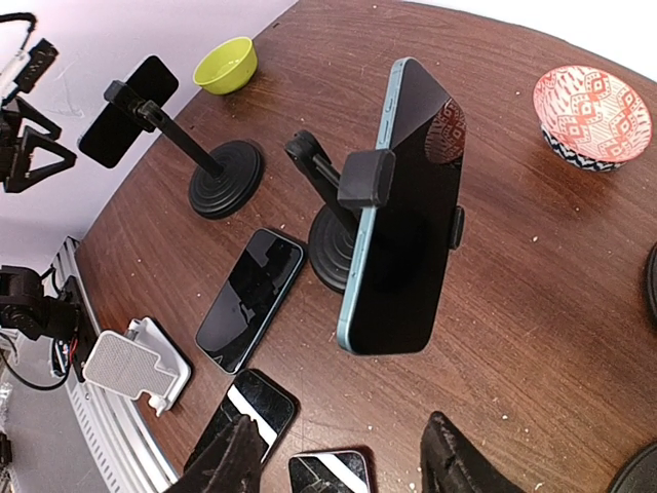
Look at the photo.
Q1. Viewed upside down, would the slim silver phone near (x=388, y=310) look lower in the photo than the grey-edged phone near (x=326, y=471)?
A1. Yes

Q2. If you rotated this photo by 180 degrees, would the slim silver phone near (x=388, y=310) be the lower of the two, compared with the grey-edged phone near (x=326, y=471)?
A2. Yes

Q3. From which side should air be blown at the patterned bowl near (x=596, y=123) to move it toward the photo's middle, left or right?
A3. Right

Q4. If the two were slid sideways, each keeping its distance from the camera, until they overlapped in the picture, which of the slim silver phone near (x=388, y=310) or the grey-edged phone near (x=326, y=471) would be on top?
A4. The slim silver phone

